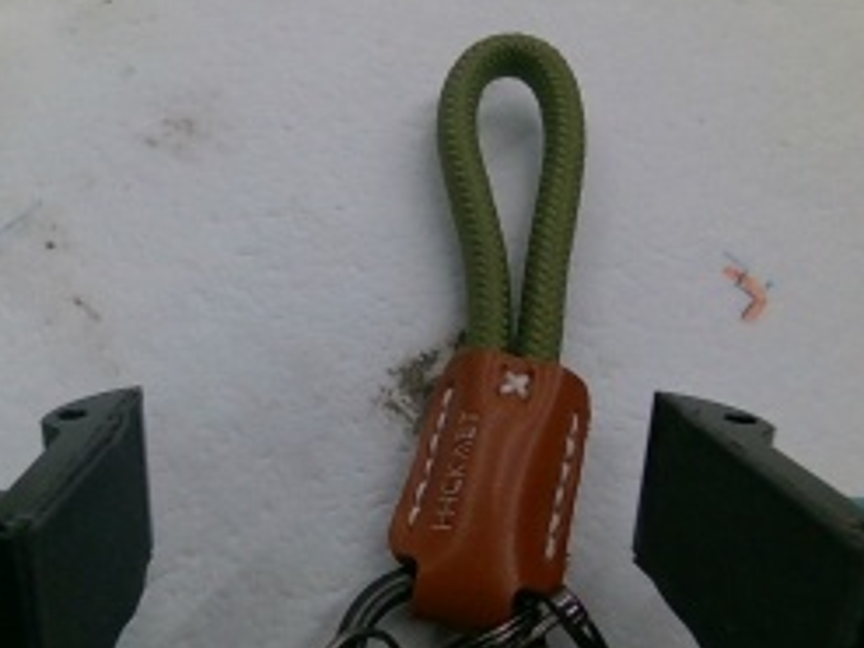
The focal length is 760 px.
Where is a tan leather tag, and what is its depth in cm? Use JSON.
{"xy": [484, 516], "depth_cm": 10.1}
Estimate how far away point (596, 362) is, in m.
0.12
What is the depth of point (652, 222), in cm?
13.6
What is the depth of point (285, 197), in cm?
14.0
